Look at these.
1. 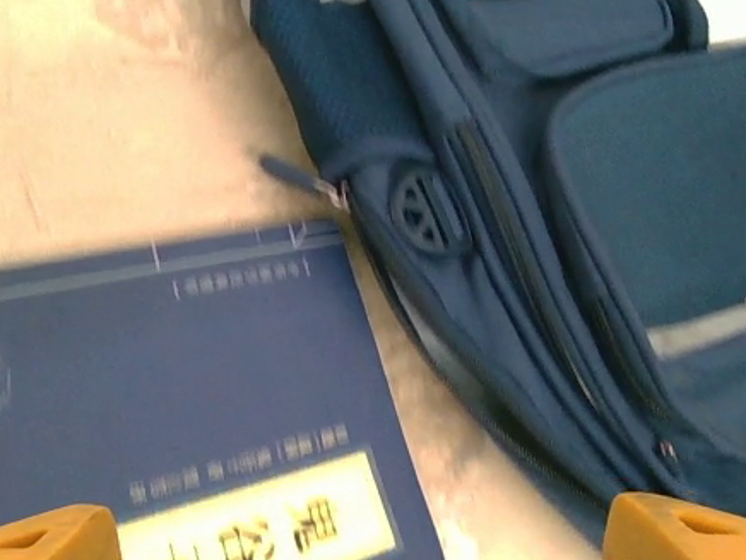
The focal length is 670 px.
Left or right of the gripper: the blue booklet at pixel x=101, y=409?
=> left
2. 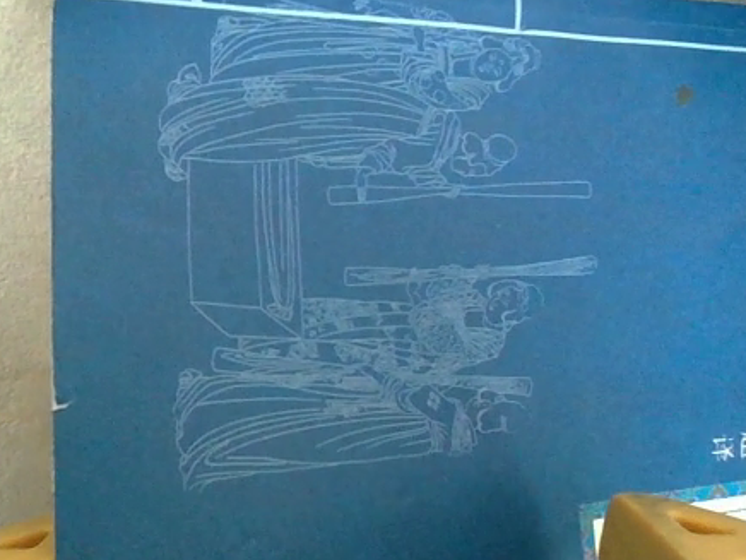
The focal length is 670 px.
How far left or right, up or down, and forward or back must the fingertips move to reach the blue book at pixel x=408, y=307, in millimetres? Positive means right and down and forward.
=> (7, -27, 16)
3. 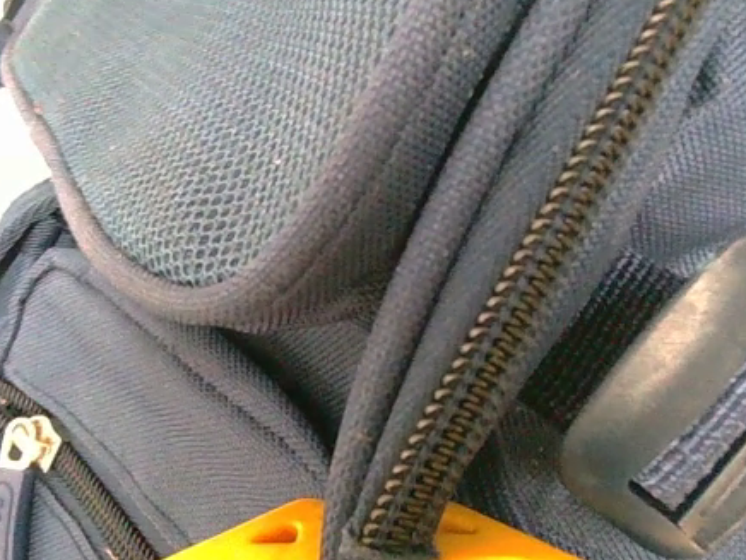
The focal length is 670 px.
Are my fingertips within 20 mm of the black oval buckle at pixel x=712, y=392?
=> no
